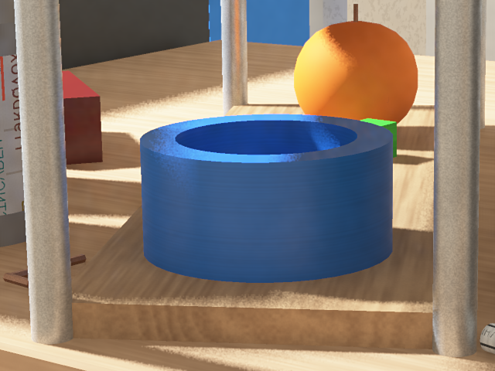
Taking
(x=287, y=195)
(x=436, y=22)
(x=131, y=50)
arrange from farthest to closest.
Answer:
(x=131, y=50) → (x=287, y=195) → (x=436, y=22)

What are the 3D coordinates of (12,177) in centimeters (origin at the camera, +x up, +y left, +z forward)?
(0.4, 10.8, 72.9)

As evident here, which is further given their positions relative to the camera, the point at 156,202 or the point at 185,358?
the point at 156,202

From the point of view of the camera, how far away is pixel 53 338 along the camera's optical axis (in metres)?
0.59

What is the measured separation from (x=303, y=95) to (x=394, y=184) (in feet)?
0.40

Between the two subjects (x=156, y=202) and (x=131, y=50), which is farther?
(x=131, y=50)

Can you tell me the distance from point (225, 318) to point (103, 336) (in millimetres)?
48

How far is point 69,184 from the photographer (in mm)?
859

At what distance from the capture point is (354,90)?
86.6 centimetres

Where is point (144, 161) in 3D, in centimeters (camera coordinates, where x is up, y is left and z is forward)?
(1.0, 4.2, 64.2)

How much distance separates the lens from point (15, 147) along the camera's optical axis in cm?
72.7

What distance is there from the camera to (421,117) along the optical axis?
0.96 m

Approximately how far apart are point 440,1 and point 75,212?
30.5cm

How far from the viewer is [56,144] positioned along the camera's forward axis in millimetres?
577

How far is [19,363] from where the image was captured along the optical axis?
0.59 m

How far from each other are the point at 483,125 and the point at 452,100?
45.3cm

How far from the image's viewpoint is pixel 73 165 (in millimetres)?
909

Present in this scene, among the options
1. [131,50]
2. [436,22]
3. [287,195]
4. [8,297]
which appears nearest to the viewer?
[436,22]

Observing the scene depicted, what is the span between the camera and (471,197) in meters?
0.56

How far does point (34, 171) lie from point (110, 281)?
0.218ft

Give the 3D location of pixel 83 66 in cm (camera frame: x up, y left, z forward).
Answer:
(9.8, 13.4, 129.2)

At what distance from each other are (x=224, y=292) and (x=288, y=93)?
1.802ft
